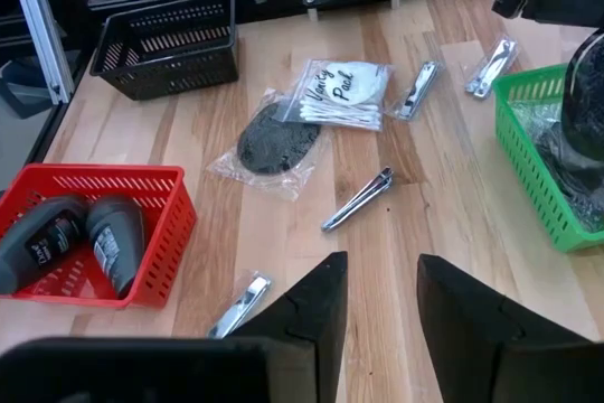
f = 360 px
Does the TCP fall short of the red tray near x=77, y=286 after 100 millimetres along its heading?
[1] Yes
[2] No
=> 1
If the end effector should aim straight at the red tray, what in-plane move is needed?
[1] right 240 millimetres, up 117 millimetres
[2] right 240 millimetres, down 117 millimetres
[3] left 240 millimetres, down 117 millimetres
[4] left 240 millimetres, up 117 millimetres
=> 3
